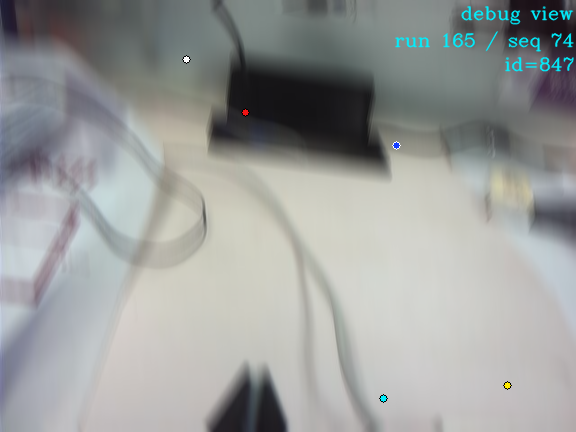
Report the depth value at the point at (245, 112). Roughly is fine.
About 0.63 m.
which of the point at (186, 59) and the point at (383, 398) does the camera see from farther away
The point at (186, 59) is the farther one.
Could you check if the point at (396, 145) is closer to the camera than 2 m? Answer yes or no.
yes
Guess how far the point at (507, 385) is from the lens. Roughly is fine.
That's 0.33 m.
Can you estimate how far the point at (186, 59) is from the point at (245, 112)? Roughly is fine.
The distance is about 0.12 m.
